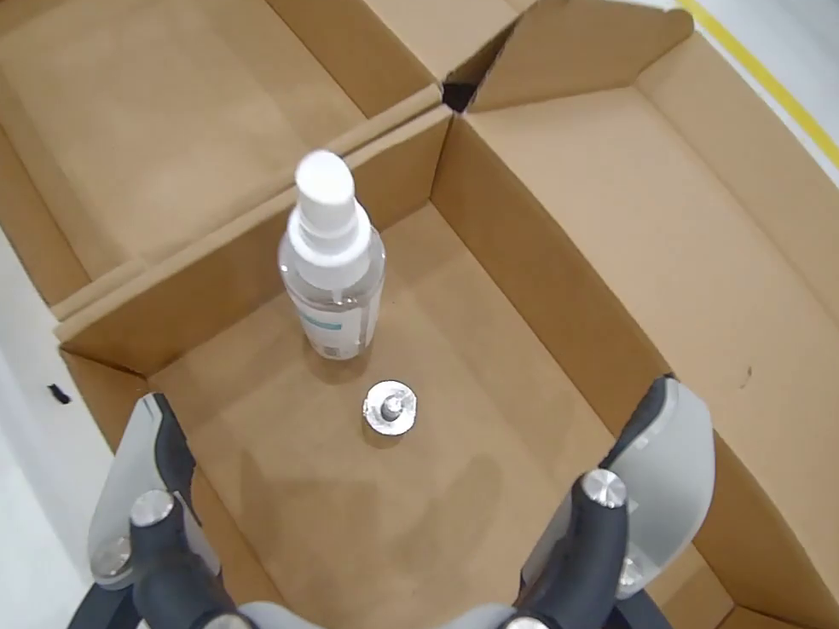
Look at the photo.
Planning a pinch grasp on the small metal disc: how wide is it?
approx. 1.0 inches
From this vantage point, how far off is the small metal disc?
approx. 7.3 inches
Can you estimate how far the spray bottle at pixel (329, 274) is from the small metal disc at pixel (390, 408)?
approx. 3.0 inches
